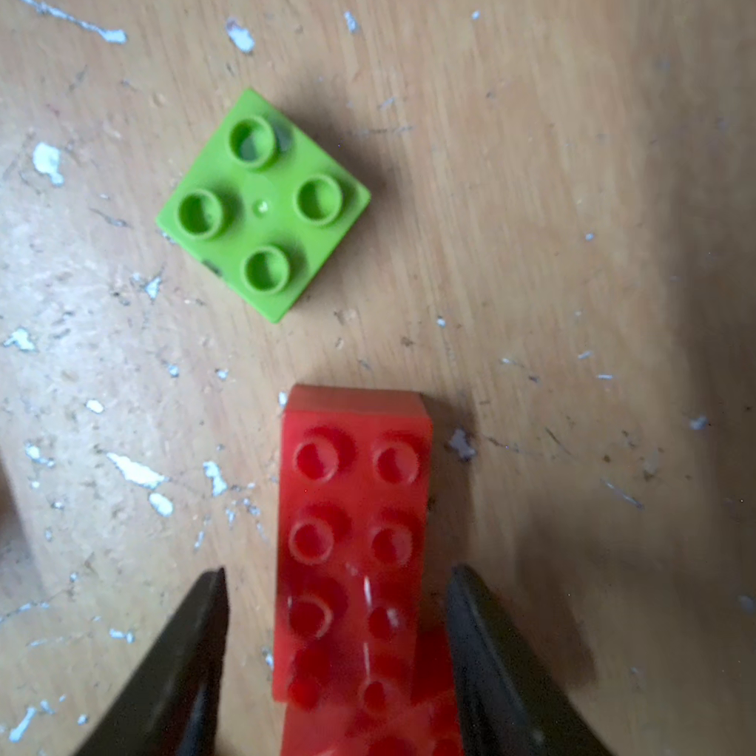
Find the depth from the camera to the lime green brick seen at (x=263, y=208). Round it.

The depth of the lime green brick seen at (x=263, y=208) is 10 centimeters.

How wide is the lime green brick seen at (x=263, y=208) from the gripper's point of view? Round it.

From the image, the width of the lime green brick seen at (x=263, y=208) is estimated at 3 centimeters.

